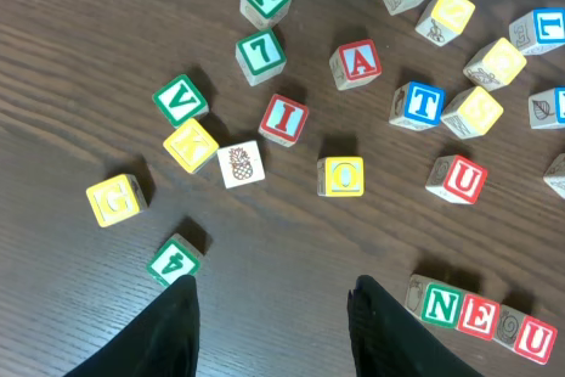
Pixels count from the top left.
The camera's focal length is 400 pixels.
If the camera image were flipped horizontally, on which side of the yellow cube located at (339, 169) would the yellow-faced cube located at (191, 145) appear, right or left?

right

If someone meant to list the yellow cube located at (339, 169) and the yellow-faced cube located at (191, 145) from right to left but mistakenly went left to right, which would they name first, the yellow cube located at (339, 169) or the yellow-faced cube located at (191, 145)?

the yellow-faced cube

